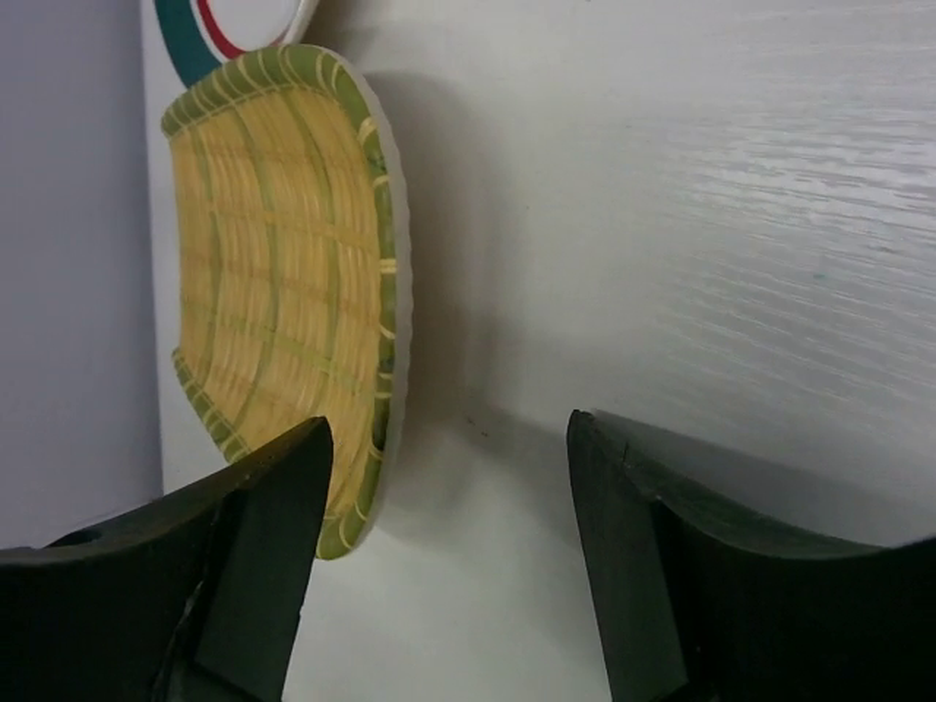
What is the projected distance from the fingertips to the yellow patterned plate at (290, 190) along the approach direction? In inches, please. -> 4.5 in
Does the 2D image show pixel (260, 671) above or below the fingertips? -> below
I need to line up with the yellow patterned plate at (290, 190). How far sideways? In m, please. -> 0.065 m left
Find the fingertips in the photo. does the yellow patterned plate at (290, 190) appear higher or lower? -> higher
